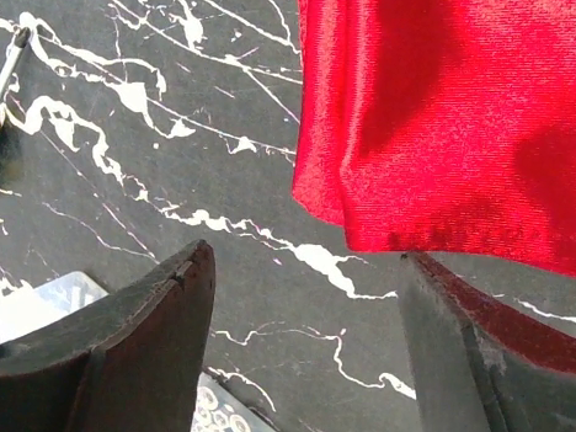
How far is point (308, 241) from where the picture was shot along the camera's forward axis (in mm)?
197

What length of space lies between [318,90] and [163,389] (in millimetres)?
94

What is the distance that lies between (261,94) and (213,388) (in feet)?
0.484

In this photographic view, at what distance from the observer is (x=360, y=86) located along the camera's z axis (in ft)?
0.445

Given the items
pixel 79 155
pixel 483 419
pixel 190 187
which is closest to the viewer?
pixel 483 419

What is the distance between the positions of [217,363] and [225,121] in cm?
12.1

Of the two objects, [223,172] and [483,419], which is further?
[223,172]

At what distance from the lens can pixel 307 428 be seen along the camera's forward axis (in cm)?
23.4

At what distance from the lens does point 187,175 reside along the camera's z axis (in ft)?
0.736

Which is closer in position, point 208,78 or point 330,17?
point 330,17

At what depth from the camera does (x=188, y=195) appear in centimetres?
22.8

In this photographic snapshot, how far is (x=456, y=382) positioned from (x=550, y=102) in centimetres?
7.5

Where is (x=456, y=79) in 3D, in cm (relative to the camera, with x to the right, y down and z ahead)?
(4.3, -3.5, 13.2)

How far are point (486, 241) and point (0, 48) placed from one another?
264 millimetres

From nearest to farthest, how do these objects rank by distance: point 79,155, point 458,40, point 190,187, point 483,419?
point 483,419, point 458,40, point 190,187, point 79,155

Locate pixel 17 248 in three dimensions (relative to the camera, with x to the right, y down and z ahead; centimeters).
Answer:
(-17.1, 2.0, 34.5)

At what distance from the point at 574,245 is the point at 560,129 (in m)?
0.030

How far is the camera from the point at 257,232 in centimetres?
21.1

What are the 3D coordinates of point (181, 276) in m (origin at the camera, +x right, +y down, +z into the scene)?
(-0.023, 0.013, 0.117)

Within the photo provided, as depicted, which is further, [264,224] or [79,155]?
[79,155]

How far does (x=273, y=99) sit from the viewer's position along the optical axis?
0.184 meters

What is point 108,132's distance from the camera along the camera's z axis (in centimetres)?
24.7

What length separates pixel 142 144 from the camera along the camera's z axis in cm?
23.5
